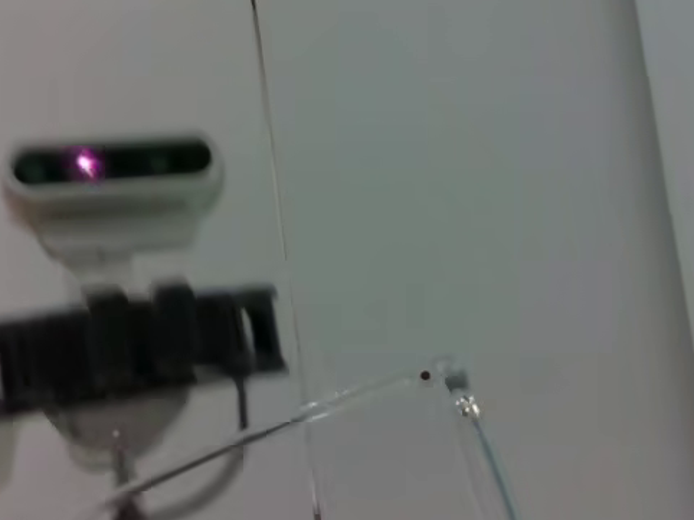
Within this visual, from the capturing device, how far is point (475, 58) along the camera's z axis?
0.849 metres

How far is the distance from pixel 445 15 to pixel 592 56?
0.497 ft

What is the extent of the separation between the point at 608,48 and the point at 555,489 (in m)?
0.433

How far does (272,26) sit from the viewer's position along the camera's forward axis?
82.9 centimetres

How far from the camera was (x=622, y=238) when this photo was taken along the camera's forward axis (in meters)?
0.860

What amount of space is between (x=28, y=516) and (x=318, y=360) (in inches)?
11.48

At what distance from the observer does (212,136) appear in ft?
2.694

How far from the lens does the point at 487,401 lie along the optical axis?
2.774 ft

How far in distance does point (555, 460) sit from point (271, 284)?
0.322 metres

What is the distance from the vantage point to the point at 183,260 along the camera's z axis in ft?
2.678

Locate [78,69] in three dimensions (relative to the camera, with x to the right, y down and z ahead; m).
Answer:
(-0.249, -0.177, 0.810)

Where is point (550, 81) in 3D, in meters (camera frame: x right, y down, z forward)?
(0.200, -0.176, 0.856)

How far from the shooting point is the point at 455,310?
844 mm

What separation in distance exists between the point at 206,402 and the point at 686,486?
470 mm

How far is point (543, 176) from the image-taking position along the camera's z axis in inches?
33.61

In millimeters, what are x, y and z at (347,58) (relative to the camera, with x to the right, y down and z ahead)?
(1, -194, 836)

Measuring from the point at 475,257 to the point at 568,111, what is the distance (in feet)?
0.559

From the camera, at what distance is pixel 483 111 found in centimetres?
84.9
